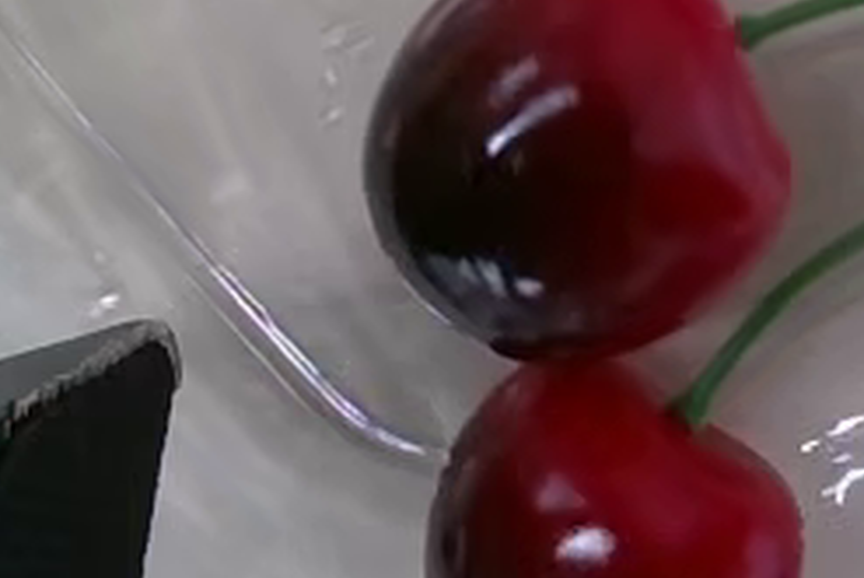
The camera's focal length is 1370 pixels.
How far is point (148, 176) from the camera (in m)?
0.121
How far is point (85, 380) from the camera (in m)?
0.083
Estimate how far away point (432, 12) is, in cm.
11.3
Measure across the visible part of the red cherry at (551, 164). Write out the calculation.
Physical size ≈ 3.1 cm
Edge pixels: (401, 266), (735, 42)
Size in the image = √((735 - 401)² + (266 - 42)²) = 402 px
